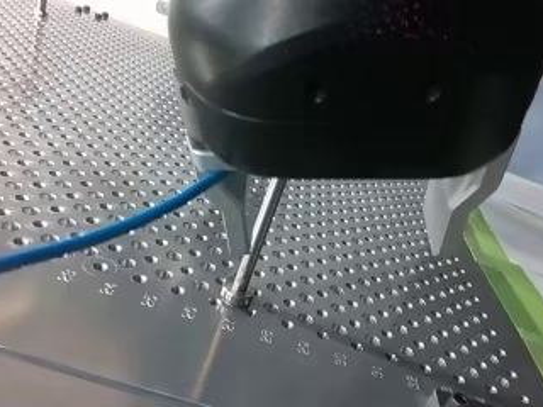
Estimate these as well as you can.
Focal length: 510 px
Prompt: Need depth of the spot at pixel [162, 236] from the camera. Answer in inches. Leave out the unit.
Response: 12.2

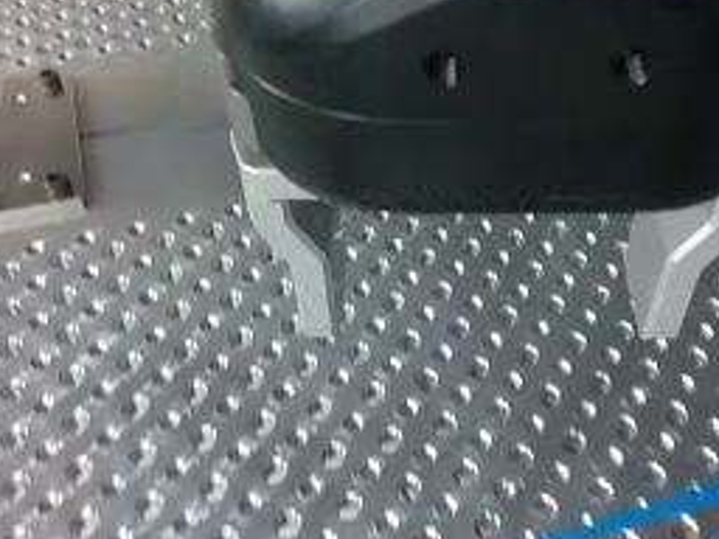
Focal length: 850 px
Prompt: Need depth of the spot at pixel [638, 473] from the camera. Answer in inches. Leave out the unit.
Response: 11.1

